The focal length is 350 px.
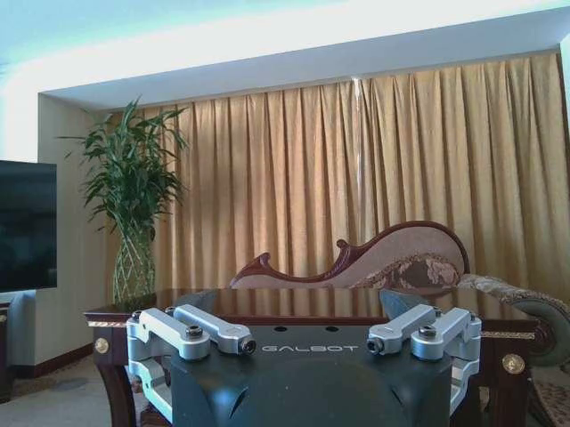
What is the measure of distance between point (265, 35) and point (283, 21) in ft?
0.485

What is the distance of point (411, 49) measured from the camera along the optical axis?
2.438 m

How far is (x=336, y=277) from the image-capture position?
2.444 meters

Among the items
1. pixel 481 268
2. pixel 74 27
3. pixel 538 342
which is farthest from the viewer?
pixel 481 268

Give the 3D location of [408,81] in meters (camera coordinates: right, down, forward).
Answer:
(1.091, -1.158, 2.980)

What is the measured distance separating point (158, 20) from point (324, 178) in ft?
5.686

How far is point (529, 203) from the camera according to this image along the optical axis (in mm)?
2721

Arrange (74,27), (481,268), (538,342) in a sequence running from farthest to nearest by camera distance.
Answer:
(481,268)
(74,27)
(538,342)

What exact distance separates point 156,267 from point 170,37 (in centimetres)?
202.3

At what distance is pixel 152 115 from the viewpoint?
3434mm

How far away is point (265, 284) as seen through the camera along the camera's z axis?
245.3 centimetres

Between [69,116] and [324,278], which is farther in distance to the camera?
[69,116]

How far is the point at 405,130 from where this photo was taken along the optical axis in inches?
116.52

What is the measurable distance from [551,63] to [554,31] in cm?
53.6

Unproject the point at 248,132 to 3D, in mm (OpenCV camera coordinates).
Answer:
(-302, -782, 3250)

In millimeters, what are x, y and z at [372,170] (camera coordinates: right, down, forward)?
(780, -390, 2977)

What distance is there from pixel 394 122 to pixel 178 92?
6.196 feet

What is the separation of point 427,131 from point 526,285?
142.1 centimetres

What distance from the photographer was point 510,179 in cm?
273.6

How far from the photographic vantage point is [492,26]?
7.117 ft

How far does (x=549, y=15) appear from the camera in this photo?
209.1 centimetres

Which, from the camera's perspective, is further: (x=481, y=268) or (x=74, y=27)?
(x=481, y=268)

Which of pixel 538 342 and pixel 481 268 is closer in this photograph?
pixel 538 342
